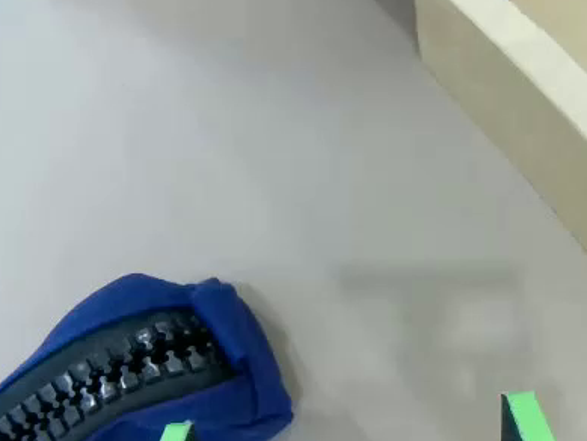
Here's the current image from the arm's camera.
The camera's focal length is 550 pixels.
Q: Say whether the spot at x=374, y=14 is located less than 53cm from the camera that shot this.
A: Yes
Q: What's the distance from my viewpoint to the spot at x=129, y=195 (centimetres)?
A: 28.8cm
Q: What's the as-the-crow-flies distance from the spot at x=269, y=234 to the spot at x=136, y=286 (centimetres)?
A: 8.5cm
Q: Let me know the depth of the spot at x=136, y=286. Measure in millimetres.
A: 196mm
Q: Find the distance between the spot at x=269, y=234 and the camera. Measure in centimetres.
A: 26.5cm
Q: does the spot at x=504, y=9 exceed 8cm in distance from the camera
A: Yes
